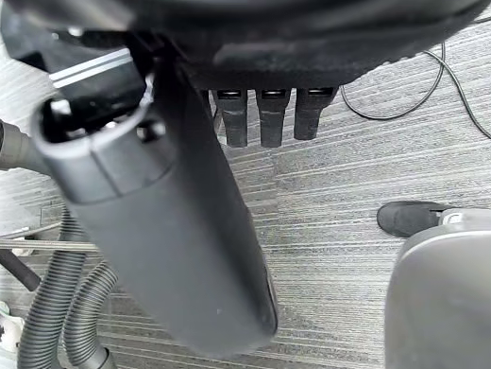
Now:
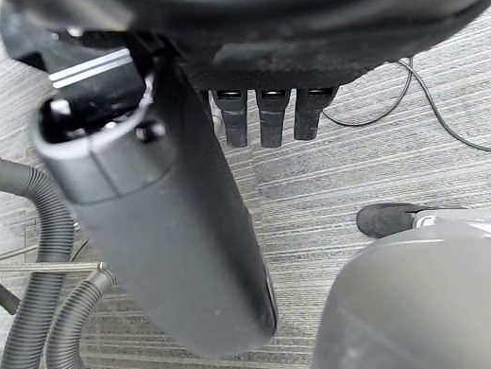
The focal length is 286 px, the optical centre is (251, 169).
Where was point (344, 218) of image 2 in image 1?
[363, 213]
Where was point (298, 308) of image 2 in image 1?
[311, 302]
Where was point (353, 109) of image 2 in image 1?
[379, 102]
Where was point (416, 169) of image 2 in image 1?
[443, 167]
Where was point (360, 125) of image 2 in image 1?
[385, 119]
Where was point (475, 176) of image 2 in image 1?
out of view
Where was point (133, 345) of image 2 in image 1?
[144, 328]
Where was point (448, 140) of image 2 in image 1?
[479, 138]
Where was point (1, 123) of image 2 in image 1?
[21, 104]
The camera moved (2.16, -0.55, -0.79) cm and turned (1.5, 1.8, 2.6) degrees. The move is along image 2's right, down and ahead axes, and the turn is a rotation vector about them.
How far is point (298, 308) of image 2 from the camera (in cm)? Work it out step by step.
Match in image 1: (311, 302)
Lens distortion: small
Corrected for the turn = (311, 302) rotated by (-1.5, -1.8, -2.6) degrees = (309, 308)
Parallax in x = 309 - 298 = 11 px
Pixels from centre = 309 - 251 = 58 px
Depth = (focal length · move right - pixels from centre · move ahead) / parallax = (286 · 2.16 - 58 · (-0.79)) / 11 = (617.76 - (-45.82)) / 11 = 663.58 / 11 = 60.3 cm
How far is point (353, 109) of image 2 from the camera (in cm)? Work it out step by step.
Match in image 1: (379, 102)
Lens distortion: small
Corrected for the turn = (379, 102) rotated by (-1.5, -1.8, -2.6) degrees = (365, 105)
Parallax in x = 365 - 353 = 12 px
Pixels from centre = 365 - 251 = 114 px
Depth = (focal length · move right - pixels from centre · move ahead) / parallax = (286 · 2.16 - 114 · (-0.79)) / 12 = (617.76 - (-90.06)) / 12 = 707.82 / 12 = 59.0 cm
